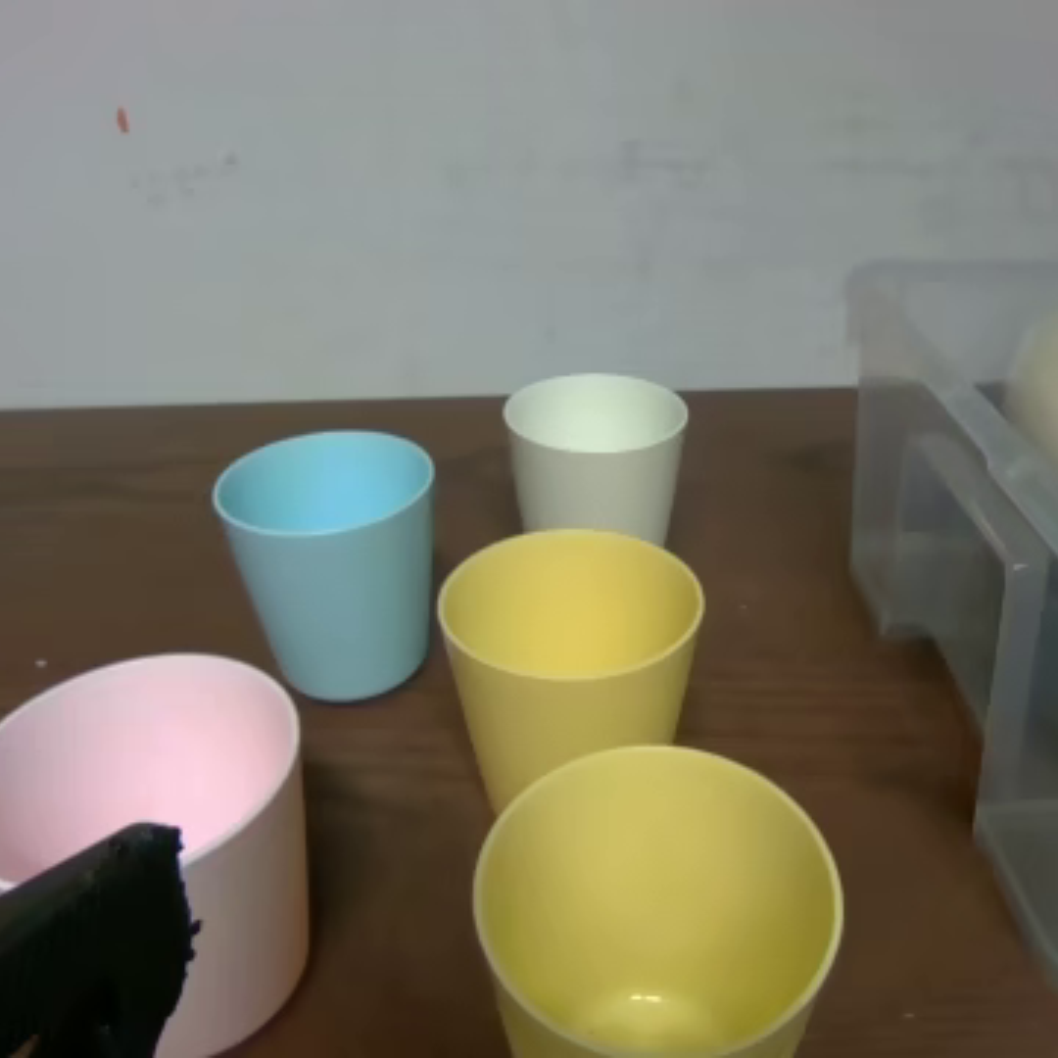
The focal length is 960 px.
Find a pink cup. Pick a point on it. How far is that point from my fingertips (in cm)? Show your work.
Where the fingertips would meet: pixel (613, 868), depth ≈ 9.5 cm
Pink cup: pixel (157, 739), depth ≈ 25.8 cm
Forward = object depth - fingertip depth = 25.8 - 9.5 = 16.3 cm
Right of the fingertips ≈ -12.6 cm
Down from the fingertips ≈ 2.3 cm
Distance = √(forward² + right² + down²) = √(16.3² + (-12.6)² + 2.3²) = 20.7 cm
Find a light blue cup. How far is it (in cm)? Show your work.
Position in the image: (327, 498)
Edge pixels: (324, 433), (324, 697)
Size in the image = 697 - 433 = 264 px
True size ≈ 9.9 cm
Distance = focal length · true size / size in the image = 960 · 9.9 / 264 = 36.0 cm
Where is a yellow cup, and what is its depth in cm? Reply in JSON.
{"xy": [568, 606], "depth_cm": 31.8}
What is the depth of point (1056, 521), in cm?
22.3
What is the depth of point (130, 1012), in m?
0.09
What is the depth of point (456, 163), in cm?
52.6
